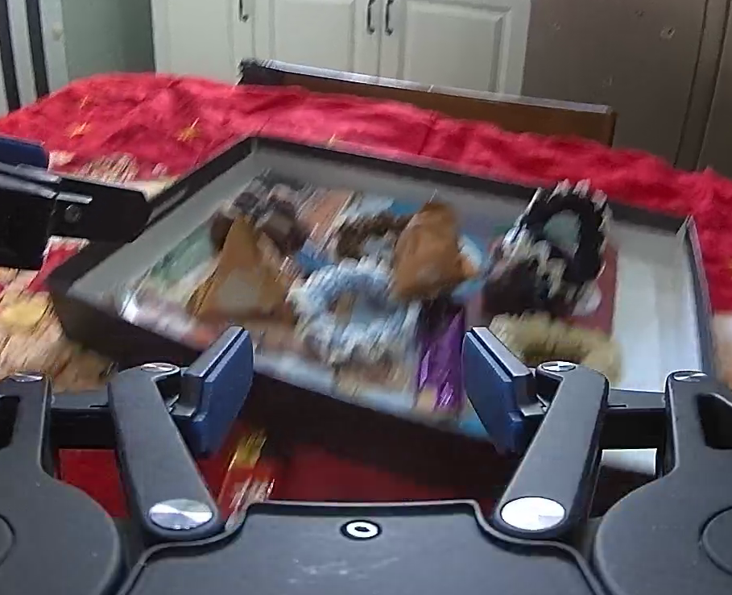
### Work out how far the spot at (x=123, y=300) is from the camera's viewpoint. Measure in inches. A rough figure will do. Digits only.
12

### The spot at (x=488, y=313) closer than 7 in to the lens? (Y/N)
N

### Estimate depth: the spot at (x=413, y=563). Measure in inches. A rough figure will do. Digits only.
2

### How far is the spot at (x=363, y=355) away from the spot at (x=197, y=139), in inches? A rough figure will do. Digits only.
12

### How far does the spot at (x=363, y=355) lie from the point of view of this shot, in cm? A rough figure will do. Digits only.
28

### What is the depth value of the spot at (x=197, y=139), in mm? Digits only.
504

